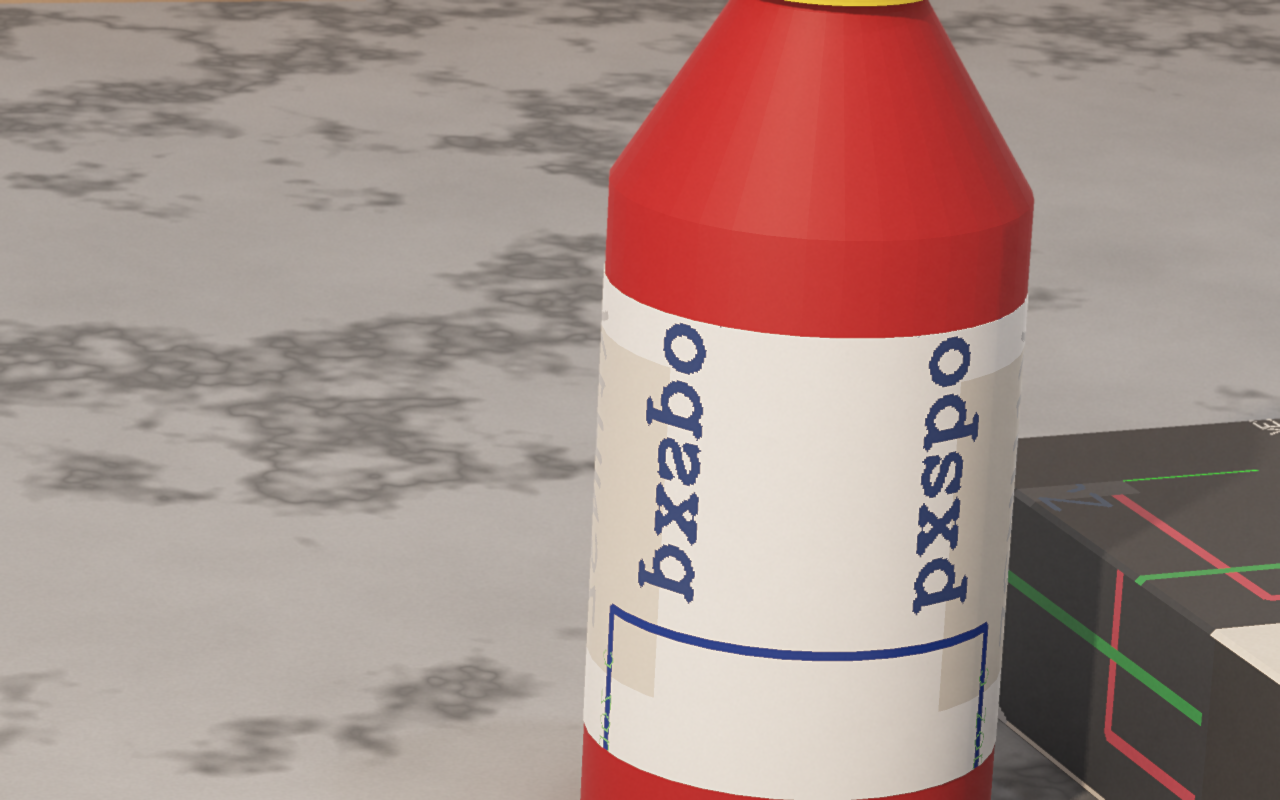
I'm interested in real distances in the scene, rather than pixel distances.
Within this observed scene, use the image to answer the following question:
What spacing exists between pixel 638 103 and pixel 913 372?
47.0 centimetres

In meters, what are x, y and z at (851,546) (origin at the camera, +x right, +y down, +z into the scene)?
(0.029, 0.020, 0.672)

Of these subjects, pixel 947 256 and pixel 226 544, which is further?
pixel 226 544

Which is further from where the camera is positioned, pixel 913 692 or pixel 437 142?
pixel 437 142

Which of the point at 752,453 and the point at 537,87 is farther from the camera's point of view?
the point at 537,87

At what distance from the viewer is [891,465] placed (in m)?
0.670

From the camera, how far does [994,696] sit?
0.700 metres

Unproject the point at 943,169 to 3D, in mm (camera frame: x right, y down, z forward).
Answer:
(41, -31, 666)

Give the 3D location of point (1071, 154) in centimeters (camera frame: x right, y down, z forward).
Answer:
(9.7, -5.5, 110.4)

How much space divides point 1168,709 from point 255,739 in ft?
0.449

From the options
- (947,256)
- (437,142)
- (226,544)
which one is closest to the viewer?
(947,256)

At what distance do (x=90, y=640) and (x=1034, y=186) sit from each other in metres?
0.357

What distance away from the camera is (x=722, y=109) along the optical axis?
26.29 inches

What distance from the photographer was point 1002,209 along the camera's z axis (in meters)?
0.672

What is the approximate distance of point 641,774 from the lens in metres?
0.690

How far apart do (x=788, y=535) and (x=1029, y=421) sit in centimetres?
24.4

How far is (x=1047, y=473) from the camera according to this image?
0.755 m

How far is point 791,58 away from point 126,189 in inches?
15.45

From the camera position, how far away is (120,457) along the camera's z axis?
0.862m

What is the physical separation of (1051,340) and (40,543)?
0.233 m

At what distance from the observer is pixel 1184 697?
2.291ft

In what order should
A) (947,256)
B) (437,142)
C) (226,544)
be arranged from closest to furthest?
(947,256)
(226,544)
(437,142)

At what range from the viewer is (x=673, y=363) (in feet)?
2.202
